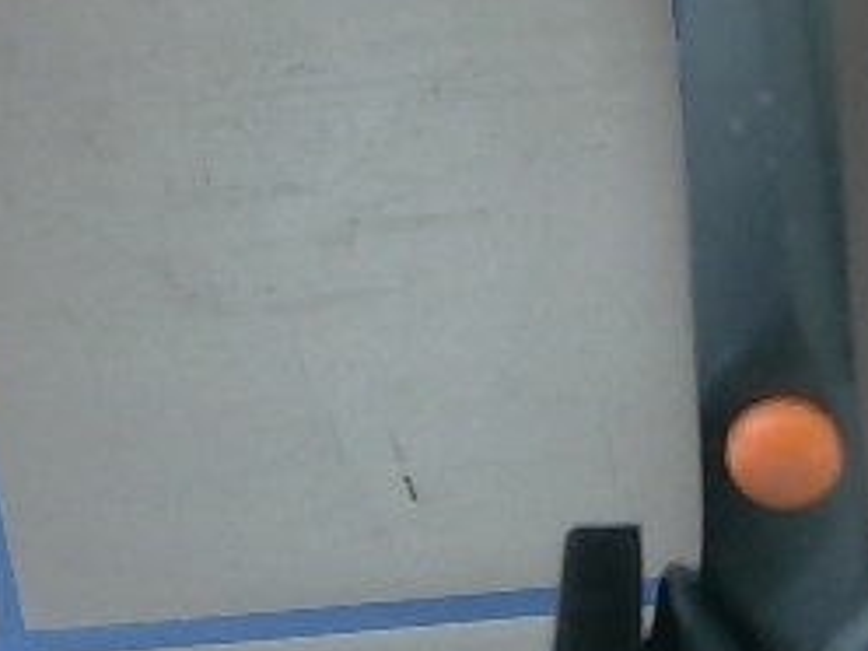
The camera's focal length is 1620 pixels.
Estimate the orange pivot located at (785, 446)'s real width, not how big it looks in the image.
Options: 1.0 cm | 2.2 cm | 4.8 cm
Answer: 1.0 cm
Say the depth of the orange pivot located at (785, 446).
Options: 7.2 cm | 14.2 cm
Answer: 14.2 cm
